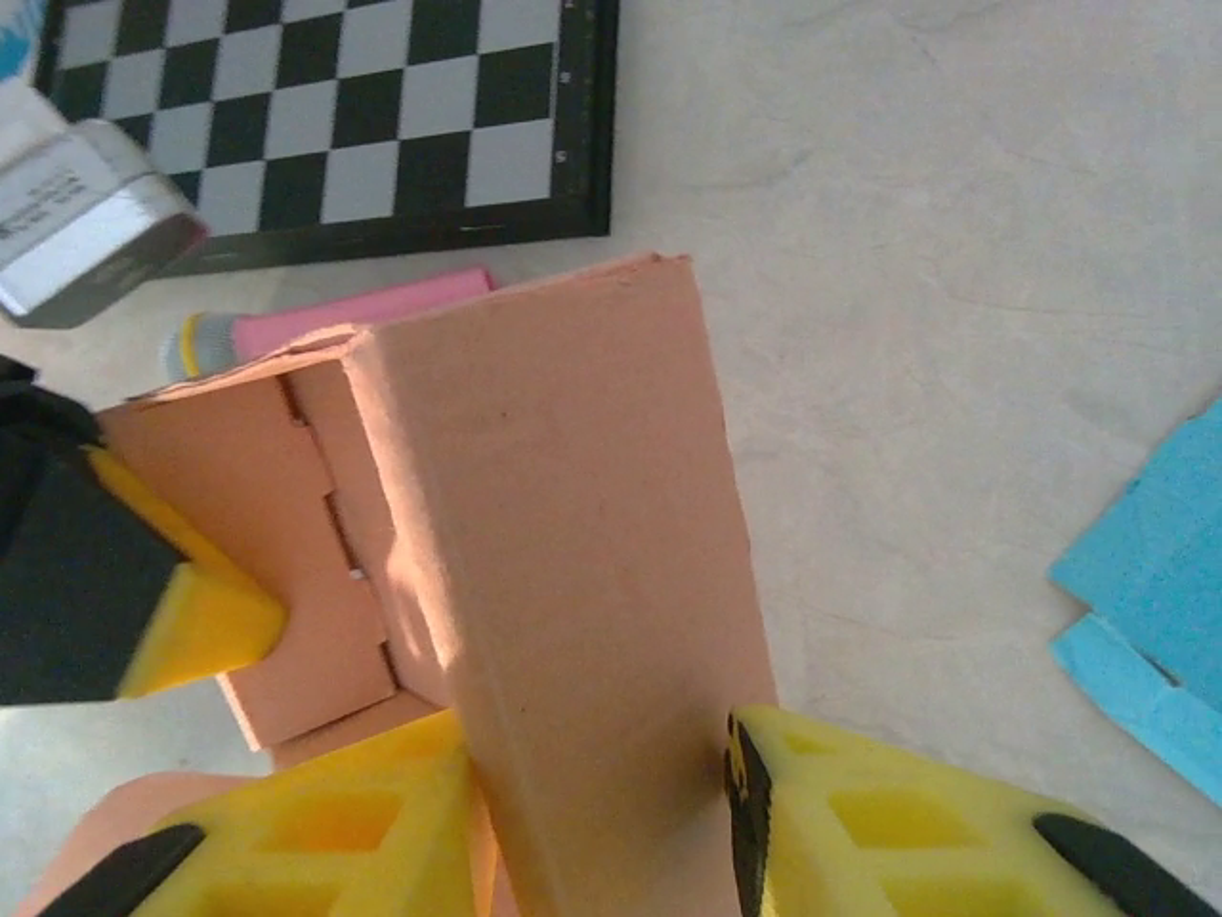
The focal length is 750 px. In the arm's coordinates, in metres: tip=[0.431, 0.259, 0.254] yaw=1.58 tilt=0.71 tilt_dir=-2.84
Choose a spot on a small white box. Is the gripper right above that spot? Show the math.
Small white box: pixel (77, 211)
Where the gripper would land: (614, 744)
Gap right in the image: about -0.115 m
Gap up in the image: about 0.098 m
Image right, in the arm's axes = (cos(yaw), sin(yaw)) = (cos(1.58), sin(1.58)) = (-0.009, 1.000)
Image up, in the arm's axes = (-sin(yaw), cos(yaw)) = (-1.000, -0.009)
Move = gap right * image right + gap up * image up = -0.115 * (-0.009, 1.000) + 0.098 * (-1.000, -0.009) = (-0.097, -0.116) m
Goal = tip + move = (0.431, 0.259) + (-0.097, -0.116) = (0.334, 0.143) m
Length of the move = sqrt((-0.097)^2 + (-0.116)^2) = 0.151 m
Lined up (within 0.02 m)? 0.151 >= 0.02, so no
